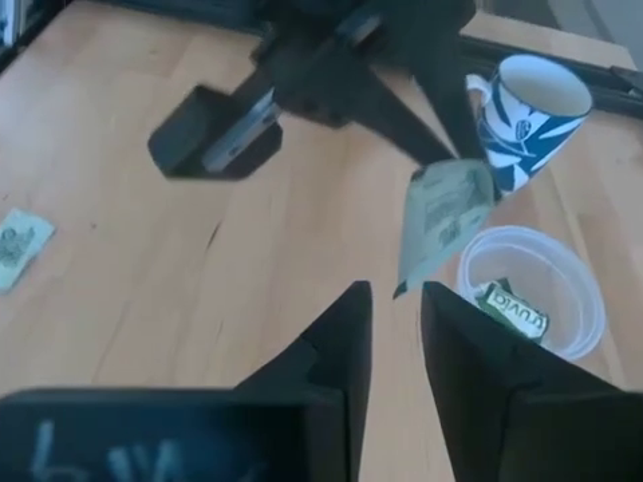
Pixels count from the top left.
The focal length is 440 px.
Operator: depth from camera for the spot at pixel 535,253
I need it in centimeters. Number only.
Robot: 32.6
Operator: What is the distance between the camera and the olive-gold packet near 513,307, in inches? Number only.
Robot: 12.9
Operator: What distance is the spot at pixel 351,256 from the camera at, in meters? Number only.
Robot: 0.353
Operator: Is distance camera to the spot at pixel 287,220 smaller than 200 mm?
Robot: no
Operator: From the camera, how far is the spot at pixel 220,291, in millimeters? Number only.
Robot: 320
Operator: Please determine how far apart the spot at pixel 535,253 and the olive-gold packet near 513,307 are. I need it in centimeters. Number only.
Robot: 4.5
